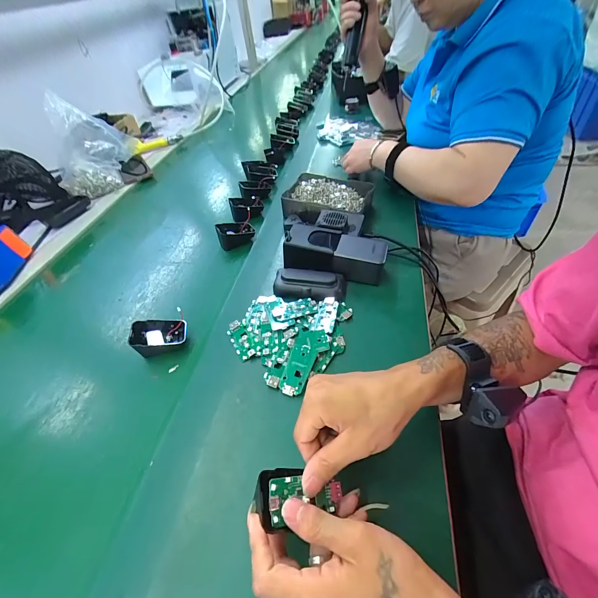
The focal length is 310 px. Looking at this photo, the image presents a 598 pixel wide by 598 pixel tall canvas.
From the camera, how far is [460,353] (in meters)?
0.306

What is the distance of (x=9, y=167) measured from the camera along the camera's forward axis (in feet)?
2.255

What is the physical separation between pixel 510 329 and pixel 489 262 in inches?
17.38

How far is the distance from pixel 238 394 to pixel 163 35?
155.6 centimetres

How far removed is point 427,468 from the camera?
0.311m

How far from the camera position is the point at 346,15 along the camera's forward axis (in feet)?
2.299

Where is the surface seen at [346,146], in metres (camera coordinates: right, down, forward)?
(0.136, -0.442, 0.886)

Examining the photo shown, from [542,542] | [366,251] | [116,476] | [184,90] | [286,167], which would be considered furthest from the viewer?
[184,90]

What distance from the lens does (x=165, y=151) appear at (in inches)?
38.99

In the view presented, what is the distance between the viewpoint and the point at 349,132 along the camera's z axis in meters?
0.890

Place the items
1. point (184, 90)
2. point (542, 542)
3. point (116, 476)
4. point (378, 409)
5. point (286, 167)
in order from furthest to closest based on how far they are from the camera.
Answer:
point (184, 90) → point (286, 167) → point (116, 476) → point (542, 542) → point (378, 409)

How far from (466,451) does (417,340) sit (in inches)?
5.79

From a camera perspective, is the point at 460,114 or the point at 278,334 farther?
the point at 460,114

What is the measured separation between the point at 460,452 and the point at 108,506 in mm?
615

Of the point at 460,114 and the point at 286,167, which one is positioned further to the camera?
the point at 286,167

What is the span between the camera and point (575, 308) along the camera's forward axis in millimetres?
301

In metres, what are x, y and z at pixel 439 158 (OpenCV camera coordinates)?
(0.244, -0.244, 0.530)

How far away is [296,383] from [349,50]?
70.7cm

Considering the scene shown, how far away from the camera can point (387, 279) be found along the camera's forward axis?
491 mm

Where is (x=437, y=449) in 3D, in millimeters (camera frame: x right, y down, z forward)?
(148, 160, 326)

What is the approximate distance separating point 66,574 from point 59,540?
2.01 inches

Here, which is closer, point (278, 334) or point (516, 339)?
point (516, 339)

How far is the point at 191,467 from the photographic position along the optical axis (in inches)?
12.44
